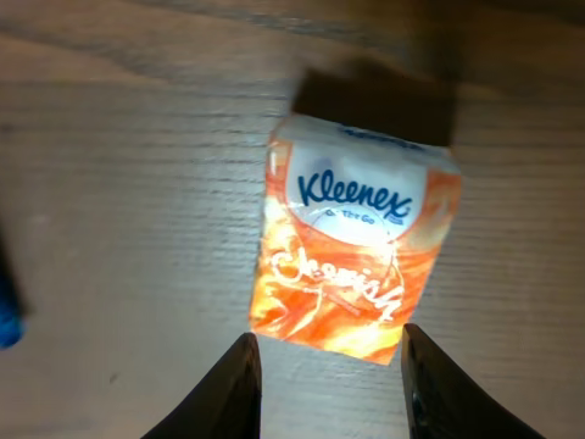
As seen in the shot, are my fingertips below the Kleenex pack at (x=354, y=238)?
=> yes
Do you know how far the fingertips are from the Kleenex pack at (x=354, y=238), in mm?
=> 34 millimetres
